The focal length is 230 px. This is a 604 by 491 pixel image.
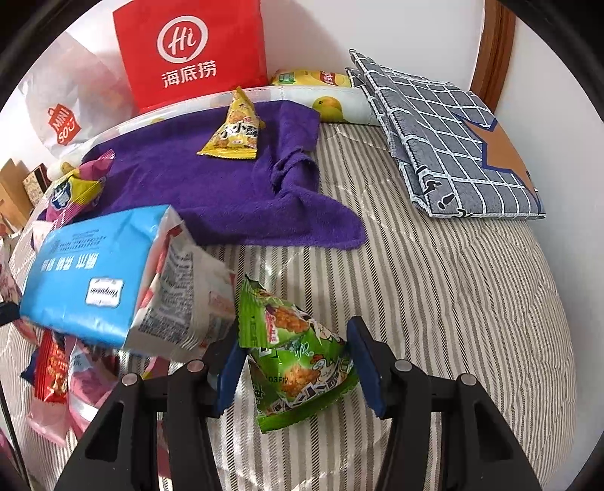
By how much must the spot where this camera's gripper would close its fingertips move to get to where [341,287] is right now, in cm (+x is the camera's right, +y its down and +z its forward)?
(2.8, -1.9, 2.7)

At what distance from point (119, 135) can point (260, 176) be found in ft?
0.924

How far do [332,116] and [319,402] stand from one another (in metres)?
0.324

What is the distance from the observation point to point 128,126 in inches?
9.49

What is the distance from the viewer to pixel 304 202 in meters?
0.151

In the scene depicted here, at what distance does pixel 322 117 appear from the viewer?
0.275 m

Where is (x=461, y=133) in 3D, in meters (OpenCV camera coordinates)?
(0.230, -0.182, 0.228)

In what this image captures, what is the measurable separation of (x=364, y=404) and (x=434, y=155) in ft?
0.735

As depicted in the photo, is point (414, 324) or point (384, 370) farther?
point (414, 324)

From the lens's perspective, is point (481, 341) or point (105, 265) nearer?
point (105, 265)

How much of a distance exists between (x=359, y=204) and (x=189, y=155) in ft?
0.669

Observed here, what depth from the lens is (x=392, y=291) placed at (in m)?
0.153

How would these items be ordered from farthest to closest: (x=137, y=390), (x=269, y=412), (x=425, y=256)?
(x=425, y=256) → (x=269, y=412) → (x=137, y=390)

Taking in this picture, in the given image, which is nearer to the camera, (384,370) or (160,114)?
(384,370)

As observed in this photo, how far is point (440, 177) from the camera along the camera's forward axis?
17.6 centimetres

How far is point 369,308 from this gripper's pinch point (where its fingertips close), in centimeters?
5.0

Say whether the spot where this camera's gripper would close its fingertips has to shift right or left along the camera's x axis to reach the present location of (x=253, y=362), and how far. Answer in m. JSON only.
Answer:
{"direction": "left", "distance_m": 0.020}

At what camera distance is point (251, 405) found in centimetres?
11.5

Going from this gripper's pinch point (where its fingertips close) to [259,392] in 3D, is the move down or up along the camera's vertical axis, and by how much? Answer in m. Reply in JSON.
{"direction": "down", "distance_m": 0.020}

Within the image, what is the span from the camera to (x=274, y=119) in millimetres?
253

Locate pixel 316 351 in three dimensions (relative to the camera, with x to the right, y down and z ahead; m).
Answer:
(0.007, 0.036, 0.089)

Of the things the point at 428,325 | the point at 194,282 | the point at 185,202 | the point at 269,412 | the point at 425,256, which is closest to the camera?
the point at 269,412

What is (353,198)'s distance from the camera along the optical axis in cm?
20.4

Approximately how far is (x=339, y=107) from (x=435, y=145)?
0.140 metres

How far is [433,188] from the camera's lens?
0.558 feet

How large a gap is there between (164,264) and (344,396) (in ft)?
0.401

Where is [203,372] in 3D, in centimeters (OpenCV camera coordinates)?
(-3.4, 3.9, 7.2)
